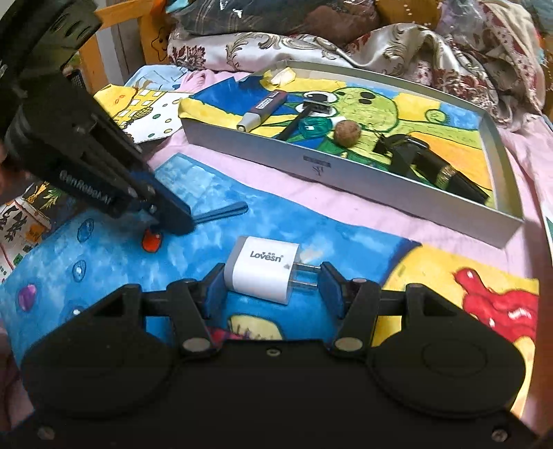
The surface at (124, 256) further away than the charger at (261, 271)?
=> Yes.
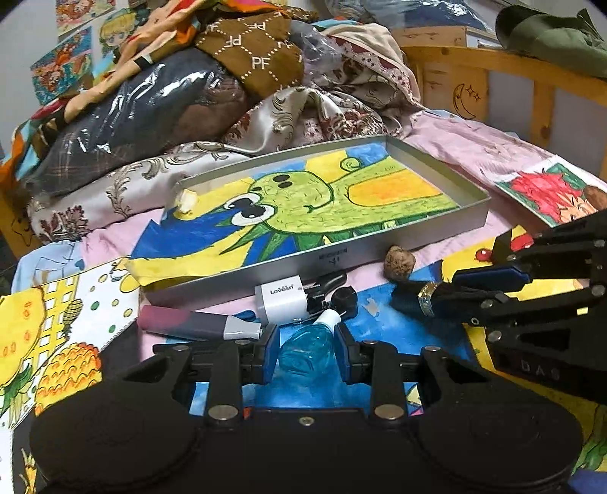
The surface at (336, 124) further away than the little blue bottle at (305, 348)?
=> Yes.
